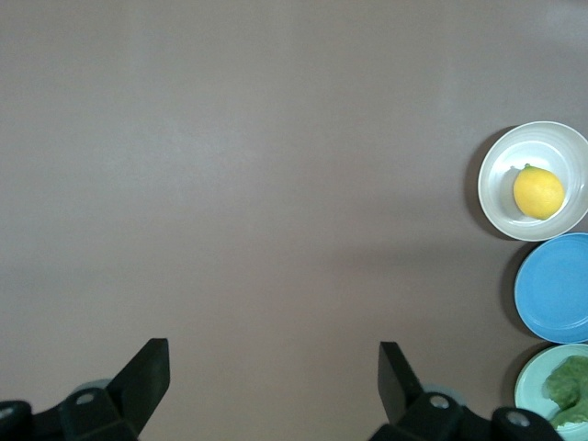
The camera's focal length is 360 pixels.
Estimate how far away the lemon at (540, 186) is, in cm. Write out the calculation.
Physical size ~ 7.5 cm
Edge pixels: (530, 216), (546, 170)
Size in pixels = sqrt((546 - 530)**2 + (216 - 170)**2) = 49 px
Distance from the camera = focal length * physical size / size in pixels = 360 * 7.5 / 49 = 55.1 cm
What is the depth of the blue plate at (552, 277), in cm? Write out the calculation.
Physical size ~ 18.5 cm
Edge pixels: (551, 239), (551, 341)
Size in pixels = 341 - 239 = 102 px
Distance from the camera = focal length * physical size / size in pixels = 360 * 18.5 / 102 = 65.3 cm
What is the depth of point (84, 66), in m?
0.589
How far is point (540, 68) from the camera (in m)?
0.585
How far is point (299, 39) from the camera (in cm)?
58.3
